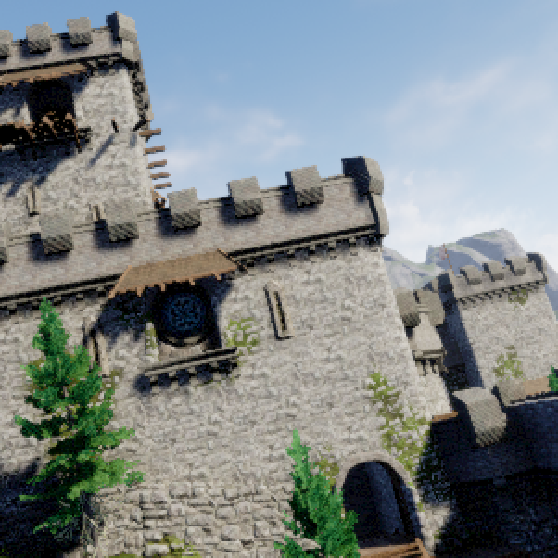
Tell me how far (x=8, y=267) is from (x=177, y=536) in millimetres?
13818

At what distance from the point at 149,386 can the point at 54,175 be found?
15.4 metres

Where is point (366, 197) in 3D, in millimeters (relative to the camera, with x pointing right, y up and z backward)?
(4179, 4048, -29111)

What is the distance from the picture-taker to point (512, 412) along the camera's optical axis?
26.4 m

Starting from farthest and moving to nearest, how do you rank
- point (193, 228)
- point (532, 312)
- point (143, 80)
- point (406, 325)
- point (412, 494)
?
point (532, 312), point (143, 80), point (406, 325), point (193, 228), point (412, 494)

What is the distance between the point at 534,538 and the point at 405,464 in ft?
18.5

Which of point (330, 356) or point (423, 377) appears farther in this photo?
point (423, 377)

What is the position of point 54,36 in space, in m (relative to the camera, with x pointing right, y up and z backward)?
(-14.30, 15.46, -35.98)

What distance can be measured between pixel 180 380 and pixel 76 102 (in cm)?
1942

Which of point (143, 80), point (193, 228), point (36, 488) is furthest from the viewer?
point (143, 80)

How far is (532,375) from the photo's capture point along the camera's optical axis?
61.5 m

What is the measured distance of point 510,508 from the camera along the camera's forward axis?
82.7ft

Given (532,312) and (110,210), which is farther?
(532,312)

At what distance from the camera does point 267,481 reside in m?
25.7

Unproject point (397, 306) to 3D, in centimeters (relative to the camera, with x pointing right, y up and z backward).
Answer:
(557, -125, -2884)

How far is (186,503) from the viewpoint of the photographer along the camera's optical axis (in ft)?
80.9

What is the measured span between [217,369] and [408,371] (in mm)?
8606

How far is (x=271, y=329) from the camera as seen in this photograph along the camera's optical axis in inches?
1078

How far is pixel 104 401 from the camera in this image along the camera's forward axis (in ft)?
76.6

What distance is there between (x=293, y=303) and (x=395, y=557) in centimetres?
1119

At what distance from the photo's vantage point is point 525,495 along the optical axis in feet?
84.6

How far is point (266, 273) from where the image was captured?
28.0 m

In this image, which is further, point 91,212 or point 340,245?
point 91,212
